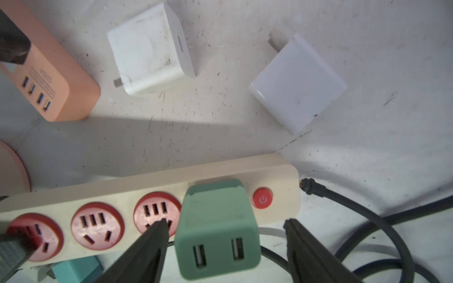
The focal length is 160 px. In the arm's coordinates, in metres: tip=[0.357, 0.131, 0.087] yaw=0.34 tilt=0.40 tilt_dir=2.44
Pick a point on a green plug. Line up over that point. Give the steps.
Green plug: at (217, 248)
Where the gripper would land: (224, 228)
Error right in the image ≈ 0.001 m
Error up in the image ≈ 0.003 m
Image right, in the arm's axes = (cos(yaw), sin(yaw)) = (cos(0.34), sin(0.34)) = (0.943, 0.333)
Image up, in the arm's axes = (-sin(yaw), cos(yaw)) = (-0.333, 0.943)
Move = error right × image right + error up × image up = 0.001 × (0.943, 0.333) + 0.003 × (-0.333, 0.943) = (0.000, 0.003) m
Target = tip + move = (0.357, 0.131) + (0.000, 0.003) = (0.357, 0.134) m
Distance to move = √(0.000² + 0.003²) = 0.003 m
Lined up before moving (within 0.02 m)? 0.003 < 0.02, so yes
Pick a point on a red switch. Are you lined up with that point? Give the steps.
Red switch: at (262, 198)
Where the gripper would land: (224, 228)
Error right in the image ≈ 0.022 m
Error up in the image ≈ 0.006 m
Image right, in the arm's axes = (cos(yaw), sin(yaw)) = (cos(0.34), sin(0.34)) = (0.943, 0.333)
Image up, in the arm's axes = (-sin(yaw), cos(yaw)) = (-0.333, 0.943)
Move = error right × image right + error up × image up = 0.022 × (0.943, 0.333) + 0.006 × (-0.333, 0.943) = (0.019, 0.013) m
Target = tip + move = (0.357, 0.131) + (0.019, 0.013) = (0.376, 0.144) m
Distance to move = √(0.019² + 0.013²) = 0.023 m
Lined up (within 0.02 m)? 0.023 ≥ 0.02, so no
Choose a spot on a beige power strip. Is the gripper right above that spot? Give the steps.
Beige power strip: at (263, 171)
Where the gripper would land: (224, 228)
Error right in the image ≈ 0.023 m
Error up in the image ≈ 0.025 m
Image right, in the arm's axes = (cos(yaw), sin(yaw)) = (cos(0.34), sin(0.34)) = (0.943, 0.333)
Image up, in the arm's axes = (-sin(yaw), cos(yaw)) = (-0.333, 0.943)
Move = error right × image right + error up × image up = 0.023 × (0.943, 0.333) + 0.025 × (-0.333, 0.943) = (0.013, 0.031) m
Target = tip + move = (0.357, 0.131) + (0.013, 0.031) = (0.370, 0.162) m
Distance to move = √(0.013² + 0.031²) = 0.034 m
Lined up (within 0.02 m)? 0.034 ≥ 0.02, so no
